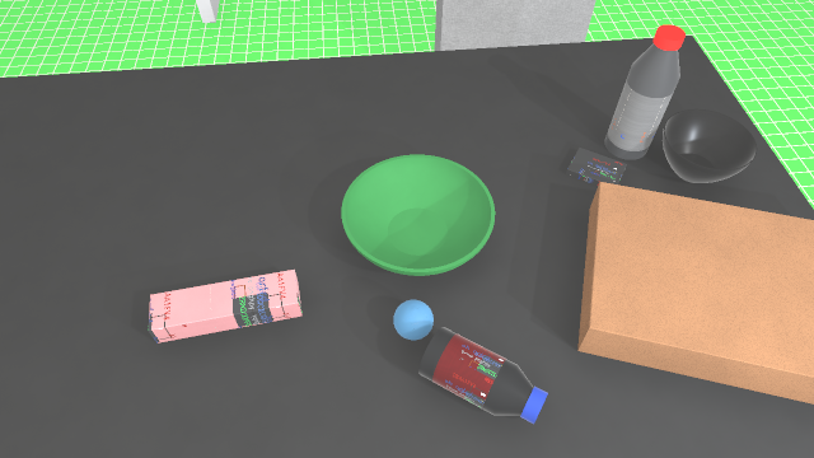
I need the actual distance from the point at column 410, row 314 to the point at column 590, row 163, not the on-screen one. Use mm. 325 mm
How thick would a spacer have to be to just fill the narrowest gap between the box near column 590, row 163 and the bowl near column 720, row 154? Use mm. 44 mm
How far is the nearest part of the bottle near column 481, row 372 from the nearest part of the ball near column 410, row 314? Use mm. 13 mm
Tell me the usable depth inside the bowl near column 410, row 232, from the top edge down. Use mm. 40 mm
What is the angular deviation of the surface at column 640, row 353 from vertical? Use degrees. 0°
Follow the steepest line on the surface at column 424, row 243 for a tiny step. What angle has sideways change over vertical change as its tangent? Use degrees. 90°
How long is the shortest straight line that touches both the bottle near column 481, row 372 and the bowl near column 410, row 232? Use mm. 60 mm
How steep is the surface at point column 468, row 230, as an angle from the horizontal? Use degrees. 32°
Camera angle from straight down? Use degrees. 38°
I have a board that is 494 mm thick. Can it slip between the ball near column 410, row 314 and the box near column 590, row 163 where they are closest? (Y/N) N
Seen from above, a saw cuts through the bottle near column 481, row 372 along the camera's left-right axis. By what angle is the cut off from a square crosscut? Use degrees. 60°
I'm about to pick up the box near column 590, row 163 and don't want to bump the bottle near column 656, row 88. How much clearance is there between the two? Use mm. 17 mm
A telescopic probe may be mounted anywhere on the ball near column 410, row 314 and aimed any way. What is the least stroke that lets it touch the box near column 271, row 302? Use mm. 96 mm
